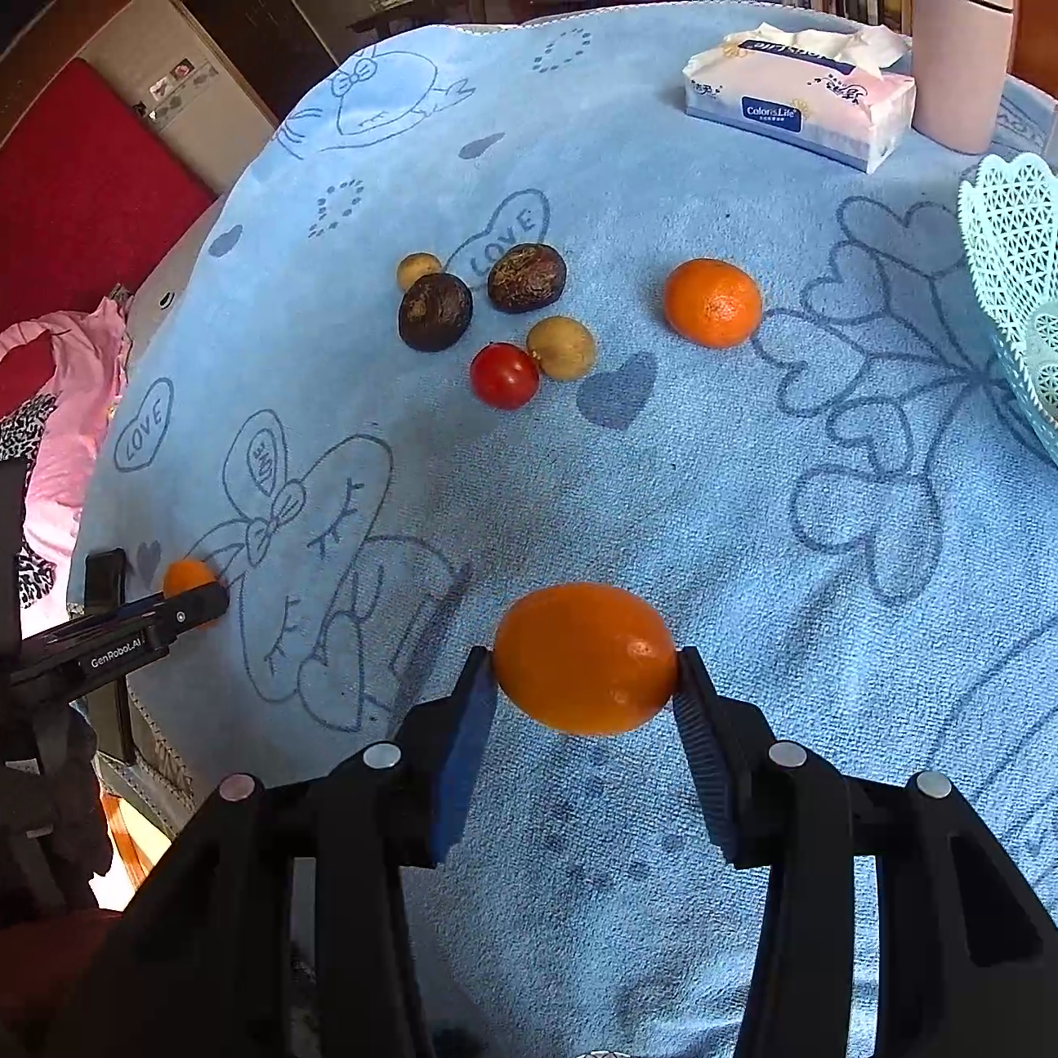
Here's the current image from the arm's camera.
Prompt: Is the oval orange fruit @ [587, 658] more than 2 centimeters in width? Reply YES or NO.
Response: YES.

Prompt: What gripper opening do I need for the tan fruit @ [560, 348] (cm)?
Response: Around 2.5 centimeters across.

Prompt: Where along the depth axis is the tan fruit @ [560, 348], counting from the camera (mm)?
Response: Looks like 189 millimeters.

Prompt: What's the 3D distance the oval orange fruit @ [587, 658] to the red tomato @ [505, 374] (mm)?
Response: Close to 129 millimeters.

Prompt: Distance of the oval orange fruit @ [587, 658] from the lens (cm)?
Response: Maybe 10.6 centimeters.

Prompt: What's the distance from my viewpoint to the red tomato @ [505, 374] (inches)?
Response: Approximately 7.6 inches.

